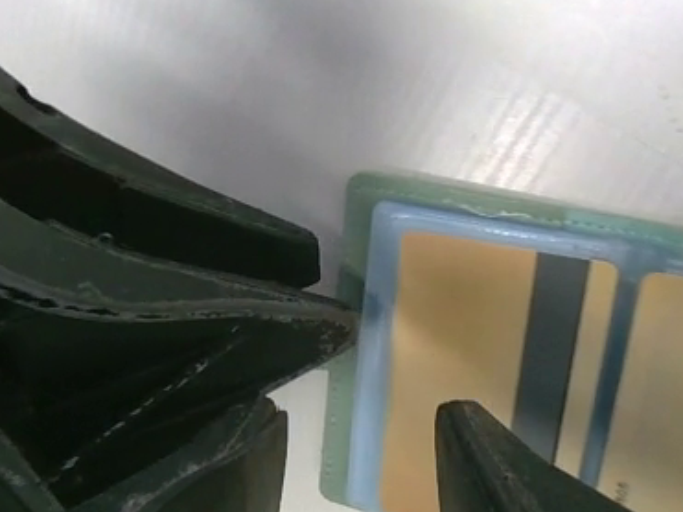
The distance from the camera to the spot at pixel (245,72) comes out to 20.8 cm.
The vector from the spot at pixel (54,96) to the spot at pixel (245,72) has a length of 7.5 cm.
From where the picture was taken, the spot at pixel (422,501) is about 21.6 cm away.
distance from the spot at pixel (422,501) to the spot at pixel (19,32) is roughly 19.7 cm
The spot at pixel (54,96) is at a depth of 24.2 cm.
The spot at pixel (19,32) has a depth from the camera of 24.2 cm.
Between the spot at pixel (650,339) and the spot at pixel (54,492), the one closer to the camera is the spot at pixel (54,492).
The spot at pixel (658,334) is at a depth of 17.0 cm.
